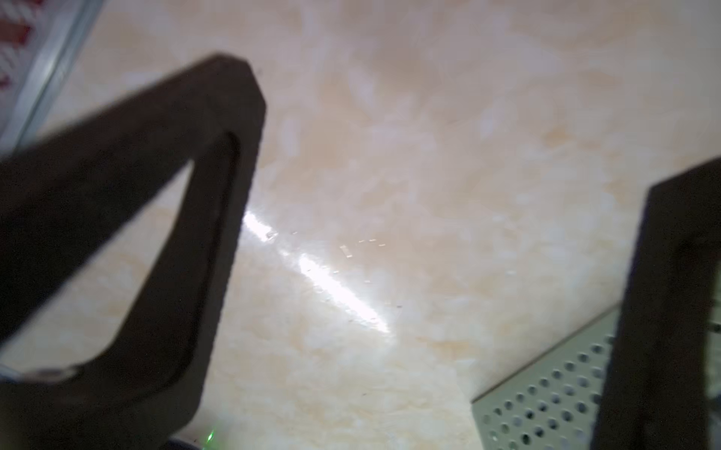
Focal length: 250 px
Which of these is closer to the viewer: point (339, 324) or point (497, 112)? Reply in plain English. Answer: Of point (339, 324) and point (497, 112), the camera is closer to point (497, 112).
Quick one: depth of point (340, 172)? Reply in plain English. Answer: Point (340, 172) sits 20.3 cm from the camera.
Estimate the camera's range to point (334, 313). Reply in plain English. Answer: The camera is separated from point (334, 313) by 23.1 cm.
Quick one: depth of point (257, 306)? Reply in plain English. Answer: Along the camera's viewing axis, point (257, 306) is 23.2 cm out.
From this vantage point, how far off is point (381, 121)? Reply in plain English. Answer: The distance from the camera to point (381, 121) comes out to 19.1 cm.
